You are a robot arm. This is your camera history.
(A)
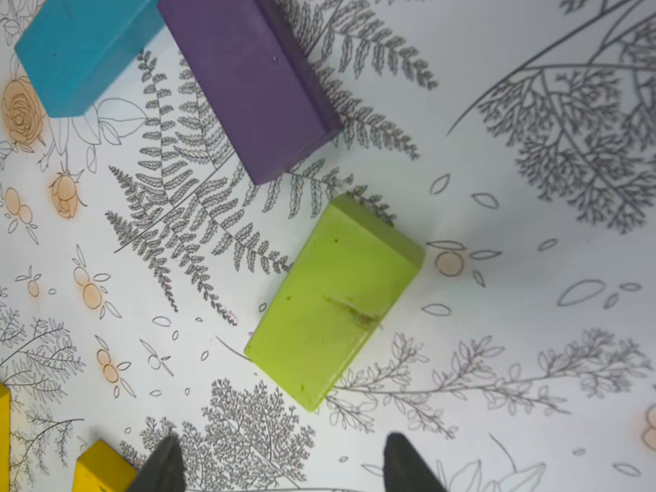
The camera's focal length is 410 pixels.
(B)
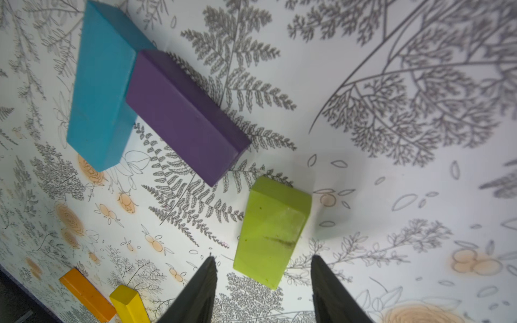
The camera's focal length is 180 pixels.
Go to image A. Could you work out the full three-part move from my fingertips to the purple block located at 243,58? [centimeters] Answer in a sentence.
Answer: Measured from the fingertips in the gripper frame, the purple block located at 243,58 lies 1.1 centimeters to the left, 7.5 centimeters up and 6.0 centimeters forward.
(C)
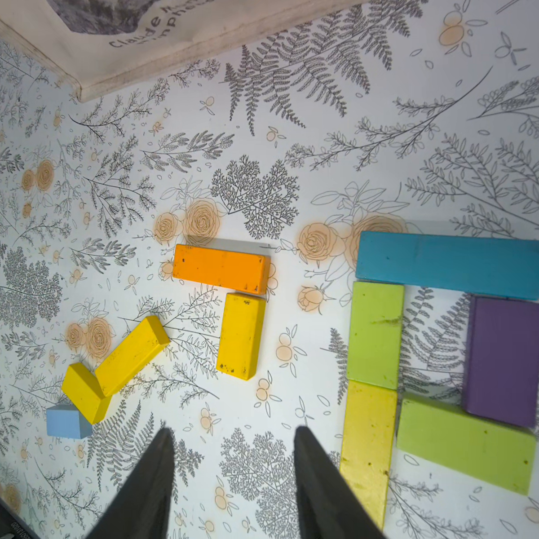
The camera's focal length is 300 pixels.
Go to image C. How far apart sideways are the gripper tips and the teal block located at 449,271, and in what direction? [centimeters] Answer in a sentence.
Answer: The sideways correction needed to align the end effector with the teal block located at 449,271 is 12.6 centimeters to the right.
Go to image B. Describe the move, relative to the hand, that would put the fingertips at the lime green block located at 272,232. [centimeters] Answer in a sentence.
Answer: Seen from the gripper's frame, the fingertips reach the lime green block located at 272,232 by moving 0.6 centimeters to the right, 1.6 centimeters up and 0.6 centimeters forward.
